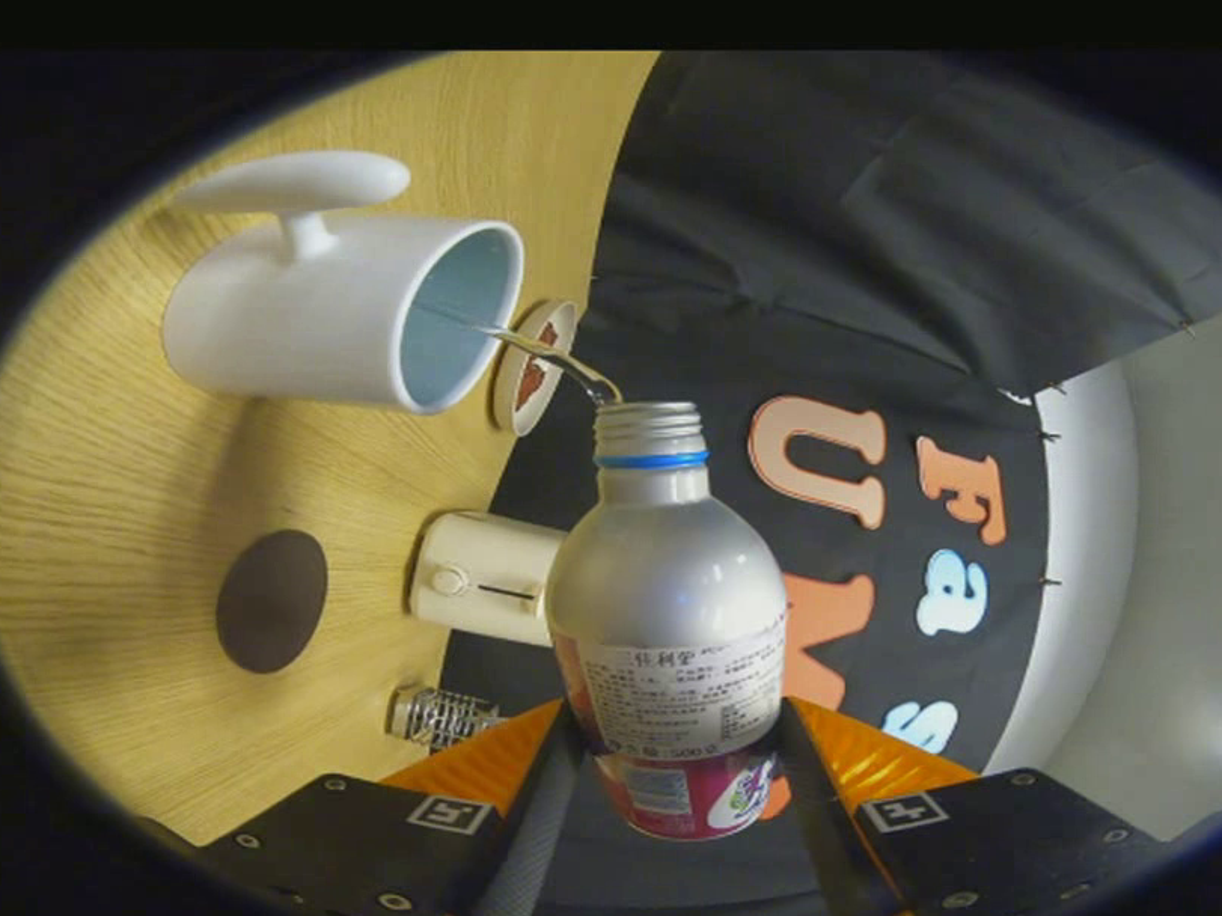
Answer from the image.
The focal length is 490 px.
### To grasp the bottle near 662,585, what opening width is needed?
Maybe 0.057 metres.

